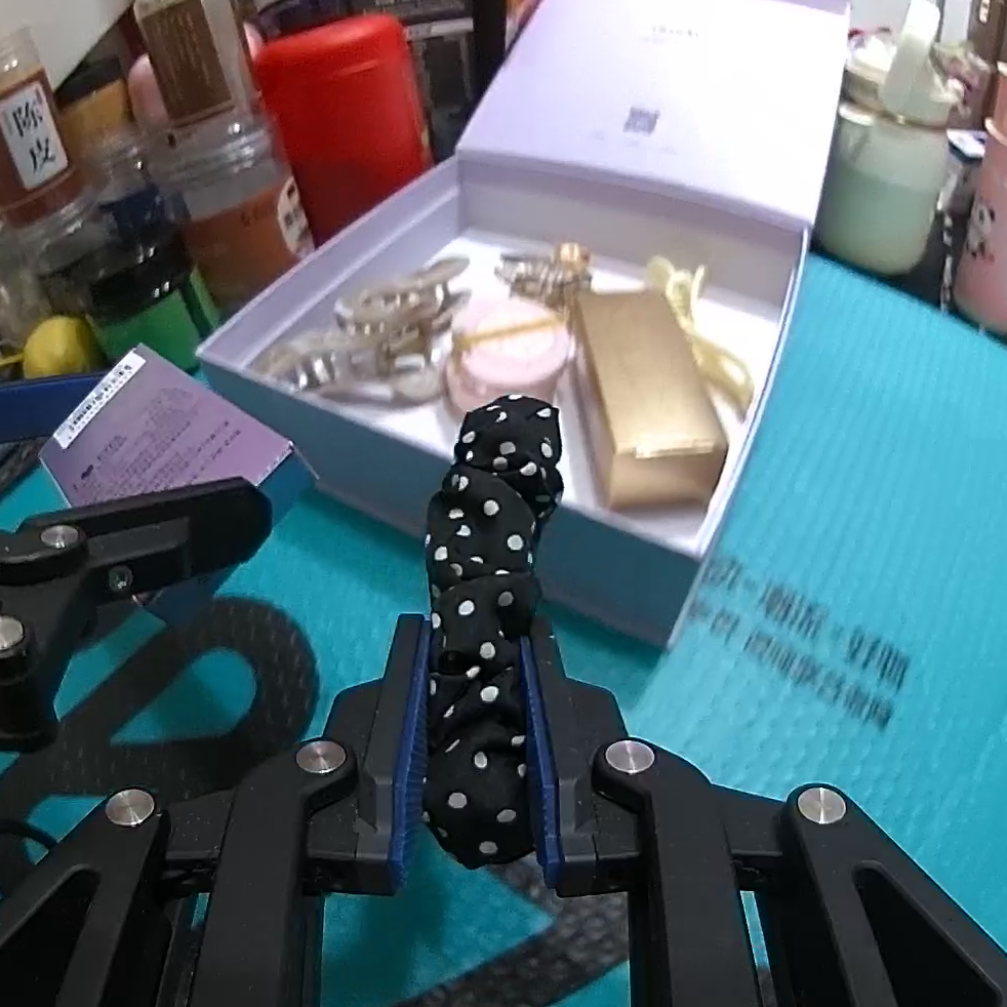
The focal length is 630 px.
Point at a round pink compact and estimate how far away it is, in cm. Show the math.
Location: (513, 347)
Opposite edges: (450, 359), (572, 342)
Span in the image = sqrt((572 - 450)^2 + (359 - 342)^2) = 123 px
Actual span: about 5.3 cm
Depth = focal length * actual span / span in the image = 630 * 5.3 / 123 = 27.1 cm
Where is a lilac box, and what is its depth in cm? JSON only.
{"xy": [660, 106], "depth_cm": 32.1}
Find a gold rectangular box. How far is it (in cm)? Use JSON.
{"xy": [654, 430], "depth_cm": 22.3}
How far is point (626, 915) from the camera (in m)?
0.152
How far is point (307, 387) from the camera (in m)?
0.288
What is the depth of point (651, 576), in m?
0.187
